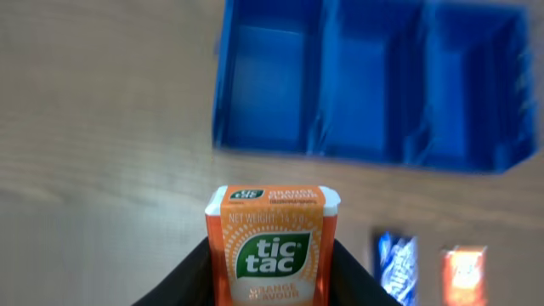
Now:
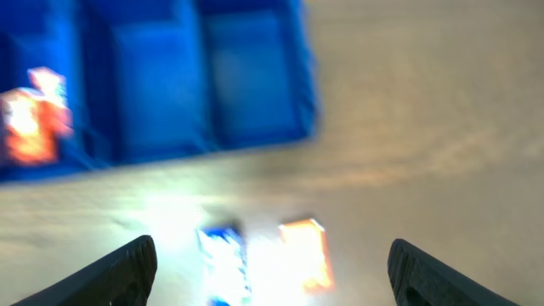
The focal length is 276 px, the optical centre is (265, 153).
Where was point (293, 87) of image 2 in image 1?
[482, 120]
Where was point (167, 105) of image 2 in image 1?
[360, 111]
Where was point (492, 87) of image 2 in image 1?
out of view
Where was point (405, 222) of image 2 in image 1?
out of view
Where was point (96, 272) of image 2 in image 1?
on the gripper
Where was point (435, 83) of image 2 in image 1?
out of view
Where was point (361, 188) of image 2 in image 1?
[524, 229]
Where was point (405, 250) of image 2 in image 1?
on the gripper
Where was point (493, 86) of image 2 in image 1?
out of view
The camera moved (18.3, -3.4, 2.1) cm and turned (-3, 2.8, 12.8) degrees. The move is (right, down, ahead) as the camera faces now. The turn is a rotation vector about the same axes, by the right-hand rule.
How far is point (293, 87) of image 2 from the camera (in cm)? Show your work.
Same point in image 1: (482, 120)
Lens distortion: small
With the camera's turn undone = (482, 120) rotated by (3, -2.8, -12.8) degrees = (450, 62)
Parallax in x = 450 - 293 = 157 px
Pixels from centre = 450 - 265 = 185 px
Depth = (focal length * move right - pixels from centre * move ahead) / parallax = (276 * 18.3 - 185 * 2.1) / 157 = (5050.8 - 388.5) / 157 = 4662.3 / 157 = 29.7 cm
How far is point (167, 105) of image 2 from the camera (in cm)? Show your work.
Same point in image 1: (360, 111)
Lens distortion: small
With the camera's turn undone = (360, 111) rotated by (3, -2.8, -12.8) degrees = (333, 78)
Parallax in x = 333 - 167 = 166 px
Pixels from centre = 333 - 265 = 68 px
Depth = (focal length * move right - pixels from centre * move ahead) / parallax = (276 * 18.3 - 68 * 2.1) / 166 = (5050.8 - 142.8) / 166 = 4908 / 166 = 29.6 cm
